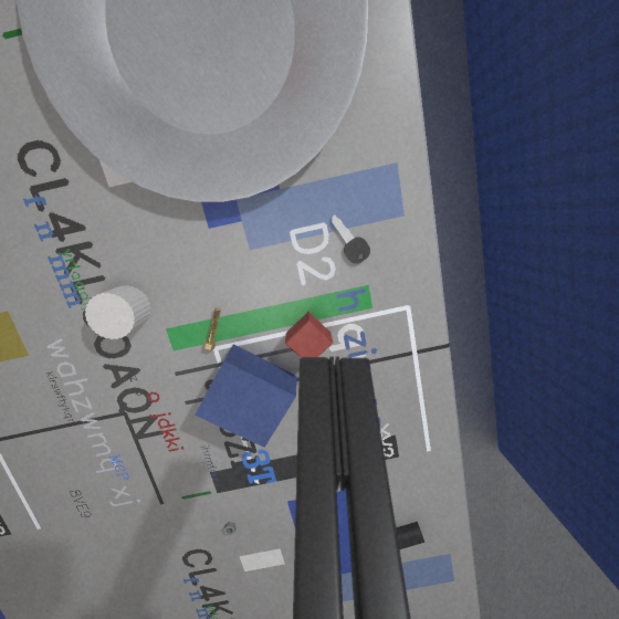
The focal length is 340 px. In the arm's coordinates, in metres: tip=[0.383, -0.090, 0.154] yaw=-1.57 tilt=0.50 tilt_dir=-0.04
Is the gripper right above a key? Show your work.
Key: at (352, 243)
Going straight down, the gripper lands at: (316, 289)
Error right in the picture ≈ 0.026 m
Error up in the picture ≈ 0.035 m
Picture right, in the arm's axes = (cos(yaw), sin(yaw)) = (cos(-1.57), sin(-1.57)) = (0.001, -1.000)
Picture up, in the arm's axes = (-sin(yaw), cos(yaw)) = (1.000, 0.001)
Move = error right · picture right + error up · picture up = 0.026 · (0.001, -1.000) + 0.035 · (1.000, 0.001) = (0.035, -0.026) m
Target = tip + move = (0.383, -0.090) + (0.035, -0.026) = (0.418, -0.116) m
Length of the move = √(0.035² + (-0.026)²) = 0.044 m
Lined up (within 0.02 m)? 0.044 ≥ 0.02, so no
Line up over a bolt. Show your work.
Bolt: at (212, 331)
Going straight down, the gripper lands at: (316, 289)
Error right in the picture ≈ -0.080 m
Error up in the picture ≈ -0.032 m
Picture right, in the arm's axes = (cos(yaw), sin(yaw)) = (cos(-1.57), sin(-1.57)) = (0.001, -1.000)
Picture up, in the arm's axes = (-sin(yaw), cos(yaw)) = (1.000, 0.001)
Move = error right · picture right + error up · picture up = -0.080 · (0.001, -1.000) + (-0.032) · (1.000, 0.001) = (-0.032, 0.080) m
Target = tip + move = (0.383, -0.090) + (-0.032, 0.080) = (0.351, -0.010) m
Length of the move = √((-0.032)² + 0.080²) = 0.086 m
Lined up to begin with (within 0.02 m)? 0.086 ≥ 0.02, so no
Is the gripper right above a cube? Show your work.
Cube: at (308, 337)
Going straight down, the gripper lands at: (316, 289)
Error right in the picture ≈ -0.006 m
Error up in the picture ≈ -0.031 m
Picture right, in the arm's axes = (cos(yaw), sin(yaw)) = (cos(-1.57), sin(-1.57)) = (0.001, -1.000)
Picture up, in the arm's axes = (-sin(yaw), cos(yaw)) = (1.000, 0.001)
Move = error right · picture right + error up · picture up = -0.006 · (0.001, -1.000) + (-0.031) · (1.000, 0.001) = (-0.031, 0.006) m
Target = tip + move = (0.383, -0.090) + (-0.031, 0.006) = (0.352, -0.084) m
Length of the move = √((-0.031)² + 0.006²) = 0.032 m
Lined up (within 0.02 m)? 0.032 ≥ 0.02, so no
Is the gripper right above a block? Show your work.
Block: at (249, 396)
Going straight down, the gripper lands at: (316, 289)
Error right in the picture ≈ -0.049 m
Error up in the picture ≈ -0.073 m
Picture right, in the arm's axes = (cos(yaw), sin(yaw)) = (cos(-1.57), sin(-1.57)) = (0.001, -1.000)
Picture up, in the arm's axes = (-sin(yaw), cos(yaw)) = (1.000, 0.001)
Move = error right · picture right + error up · picture up = -0.049 · (0.001, -1.000) + (-0.073) · (1.000, 0.001) = (-0.073, 0.049) m
Target = tip + move = (0.383, -0.090) + (-0.073, 0.049) = (0.310, -0.041) m
Length of the move = √((-0.073)² + 0.049²) = 0.088 m
Lined up (within 0.02 m)? 0.088 ≥ 0.02, so no
